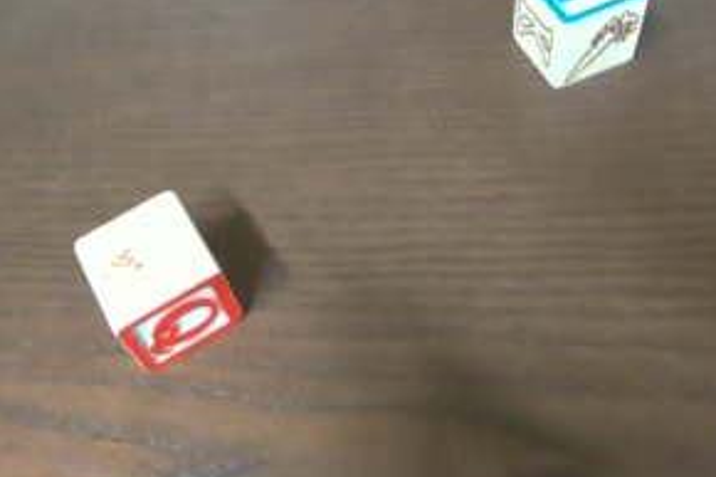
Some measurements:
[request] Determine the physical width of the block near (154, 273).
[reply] 3.0 cm
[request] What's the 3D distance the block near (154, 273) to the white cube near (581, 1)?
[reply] 14.5 cm
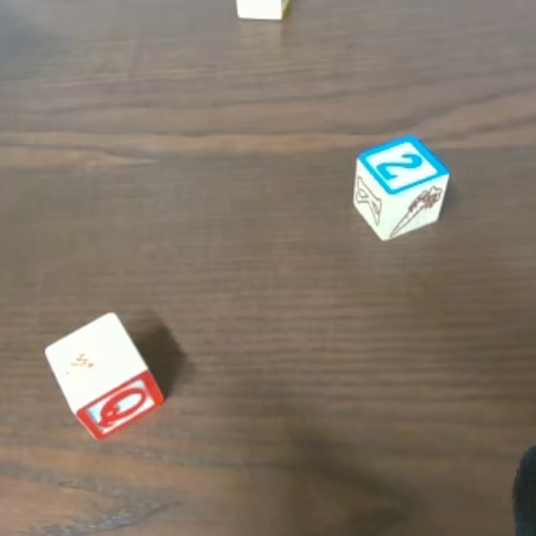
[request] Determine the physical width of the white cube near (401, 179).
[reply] 4.2 cm
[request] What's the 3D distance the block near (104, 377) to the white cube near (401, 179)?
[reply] 14.5 cm
